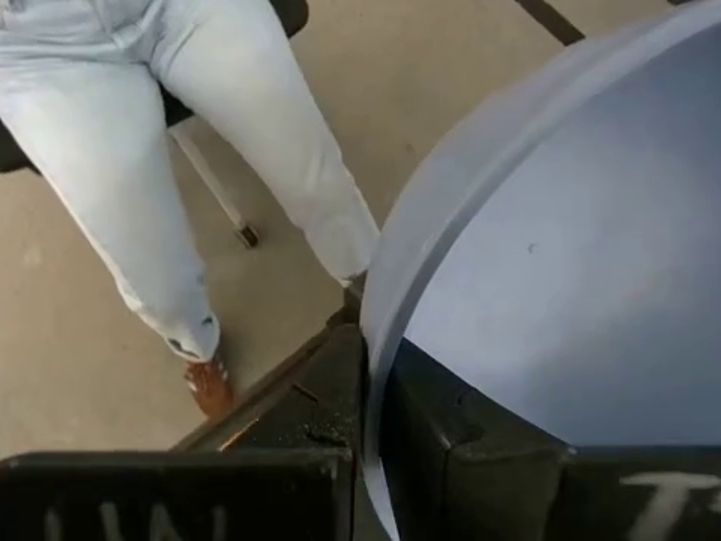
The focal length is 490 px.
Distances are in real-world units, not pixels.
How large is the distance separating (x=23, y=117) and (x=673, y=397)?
2.309 feet

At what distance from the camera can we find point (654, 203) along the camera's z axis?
0.429 feet

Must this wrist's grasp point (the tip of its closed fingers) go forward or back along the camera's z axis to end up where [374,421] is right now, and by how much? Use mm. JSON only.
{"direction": "back", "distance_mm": 19}

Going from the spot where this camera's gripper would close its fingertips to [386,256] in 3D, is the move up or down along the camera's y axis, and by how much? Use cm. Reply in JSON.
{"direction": "up", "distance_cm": 2.1}

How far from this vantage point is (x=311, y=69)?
4.573 ft

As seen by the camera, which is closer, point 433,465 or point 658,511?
point 658,511

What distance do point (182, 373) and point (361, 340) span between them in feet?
3.70

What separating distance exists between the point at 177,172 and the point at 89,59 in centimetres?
71.7

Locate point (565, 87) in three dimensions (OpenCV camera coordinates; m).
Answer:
(0.031, -0.028, 0.076)

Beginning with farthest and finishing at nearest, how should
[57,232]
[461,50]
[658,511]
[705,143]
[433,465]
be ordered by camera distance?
[461,50], [57,232], [705,143], [433,465], [658,511]

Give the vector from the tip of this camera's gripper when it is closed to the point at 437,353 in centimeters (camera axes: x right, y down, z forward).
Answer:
(1.7, 0.3, 1.9)

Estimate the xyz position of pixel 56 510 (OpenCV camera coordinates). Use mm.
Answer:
(-22, 18, 34)

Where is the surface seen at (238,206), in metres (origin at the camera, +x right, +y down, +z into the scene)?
(-0.314, -0.163, 1.236)

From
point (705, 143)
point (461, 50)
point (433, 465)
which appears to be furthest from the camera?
point (461, 50)

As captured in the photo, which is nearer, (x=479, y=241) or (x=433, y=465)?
(x=433, y=465)

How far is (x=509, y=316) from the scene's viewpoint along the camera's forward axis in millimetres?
137

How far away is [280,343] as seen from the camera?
3.691ft

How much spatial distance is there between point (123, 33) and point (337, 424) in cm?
65.6

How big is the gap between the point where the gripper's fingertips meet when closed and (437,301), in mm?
25

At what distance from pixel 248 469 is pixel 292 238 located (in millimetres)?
1189

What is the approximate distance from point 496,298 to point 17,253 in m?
1.42

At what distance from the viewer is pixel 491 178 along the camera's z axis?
0.08 meters

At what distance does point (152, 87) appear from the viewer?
63.1 centimetres

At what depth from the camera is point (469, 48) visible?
1422 mm

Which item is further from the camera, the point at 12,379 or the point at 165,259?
the point at 12,379

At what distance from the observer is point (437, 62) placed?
140.8 centimetres

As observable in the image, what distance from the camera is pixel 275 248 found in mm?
1201
